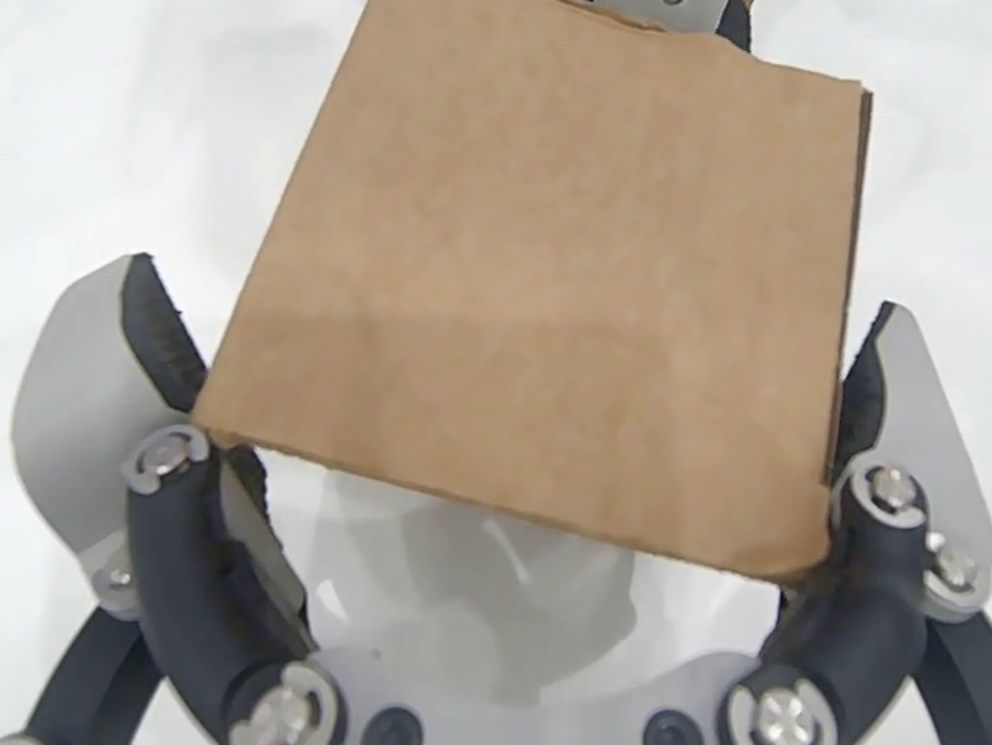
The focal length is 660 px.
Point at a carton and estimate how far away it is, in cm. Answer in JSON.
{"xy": [552, 276], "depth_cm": 9.3}
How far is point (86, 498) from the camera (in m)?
0.077
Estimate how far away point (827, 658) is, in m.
0.065
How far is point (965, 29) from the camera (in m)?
0.224
